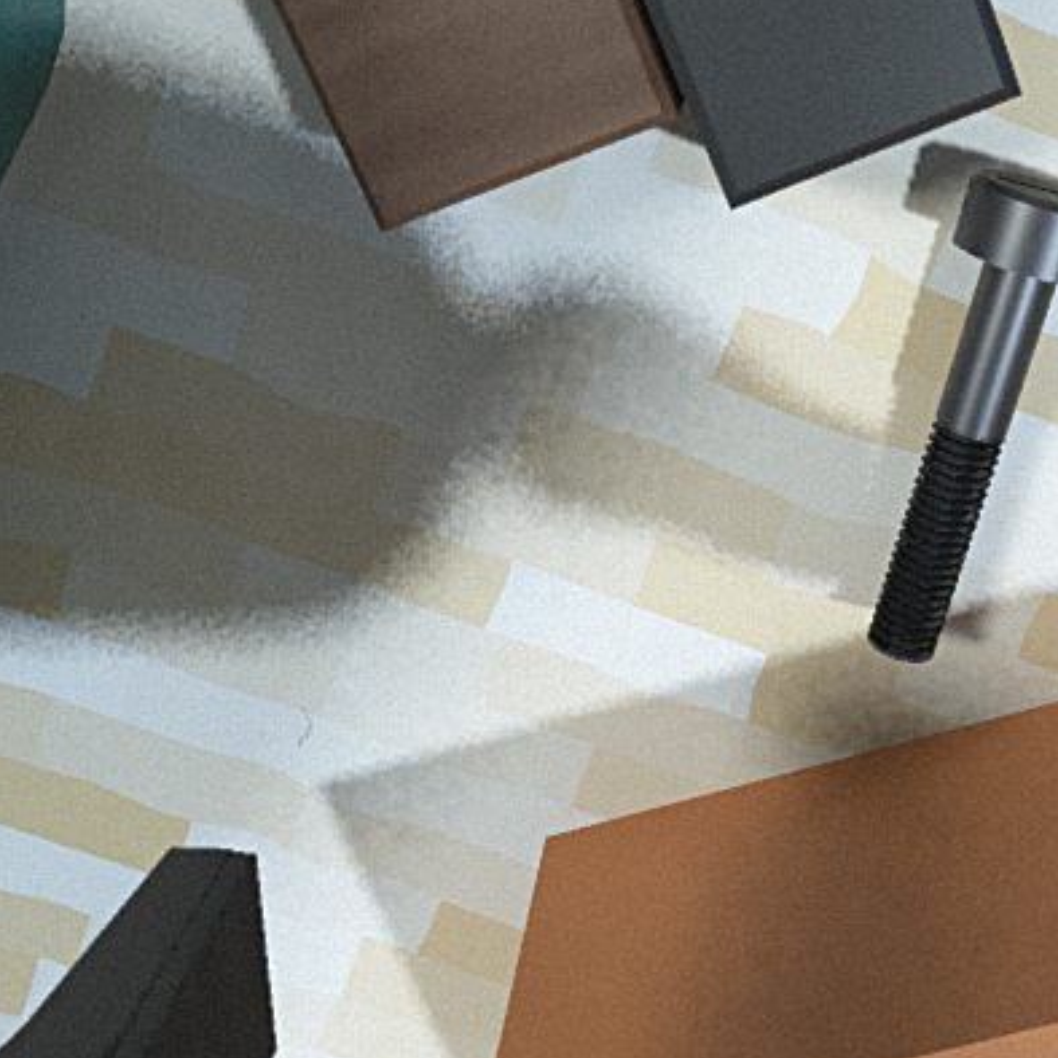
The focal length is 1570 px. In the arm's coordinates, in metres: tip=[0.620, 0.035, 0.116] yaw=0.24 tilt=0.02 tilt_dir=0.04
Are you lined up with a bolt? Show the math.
Bolt: pixel (984, 385)
Going straight down, the gripper lands at: (767, 592)
Offset right in the image: about 0.021 m
Offset up in the image: about 0.029 m
Image right, in the arm's axes = (cos(yaw), sin(yaw)) = (cos(0.24), sin(0.24)) = (0.971, 0.238)
Image up, in the arm's axes = (-sin(yaw), cos(yaw)) = (-0.238, 0.971)
Move = offset right * image right + offset up * image up = 0.021 * (0.971, 0.238) + 0.029 * (-0.238, 0.971) = (0.013, 0.033) m
Target = tip + move = (0.620, 0.035) + (0.013, 0.033) = (0.633, 0.068) m
Distance to move = sqrt(0.013^2 + 0.033^2) = 0.035 m
Lined up (within 0.02 m)? 0.035 >= 0.02, so no
